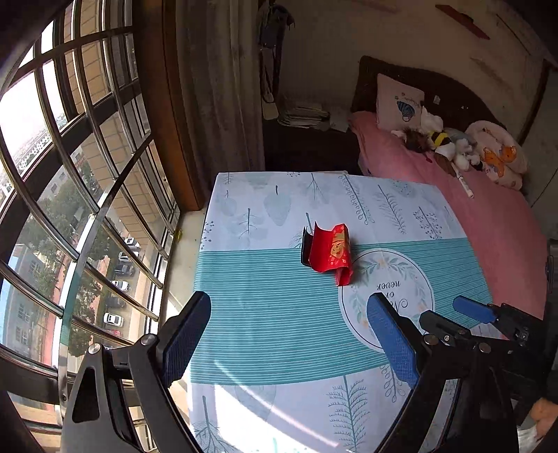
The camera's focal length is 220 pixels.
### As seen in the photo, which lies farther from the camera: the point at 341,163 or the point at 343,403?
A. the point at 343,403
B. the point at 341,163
B

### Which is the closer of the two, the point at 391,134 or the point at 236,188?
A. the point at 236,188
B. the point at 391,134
A

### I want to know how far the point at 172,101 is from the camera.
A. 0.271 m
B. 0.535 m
B

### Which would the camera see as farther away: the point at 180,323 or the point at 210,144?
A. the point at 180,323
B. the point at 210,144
B

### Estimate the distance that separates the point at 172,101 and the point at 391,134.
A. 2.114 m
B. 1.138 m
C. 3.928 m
B

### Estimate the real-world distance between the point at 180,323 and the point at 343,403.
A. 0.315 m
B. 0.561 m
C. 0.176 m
A

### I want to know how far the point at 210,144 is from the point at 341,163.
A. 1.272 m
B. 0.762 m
B

